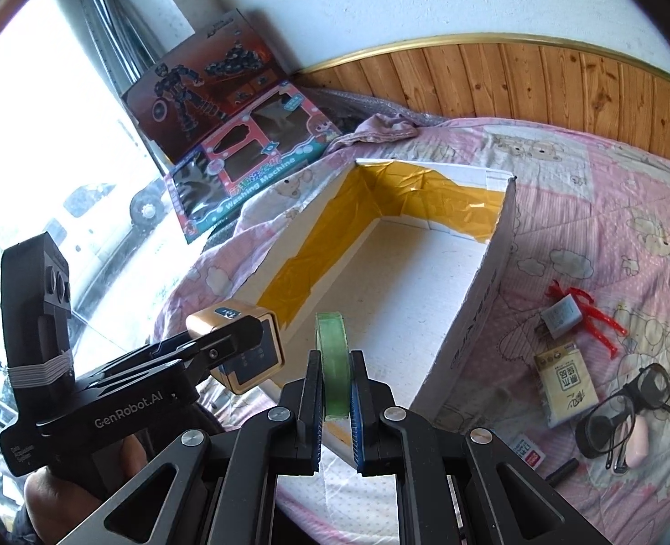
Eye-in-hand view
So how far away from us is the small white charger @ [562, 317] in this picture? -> approximately 220 millimetres
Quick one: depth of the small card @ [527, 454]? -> approximately 175 millimetres
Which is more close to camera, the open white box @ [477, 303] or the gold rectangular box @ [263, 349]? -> the gold rectangular box
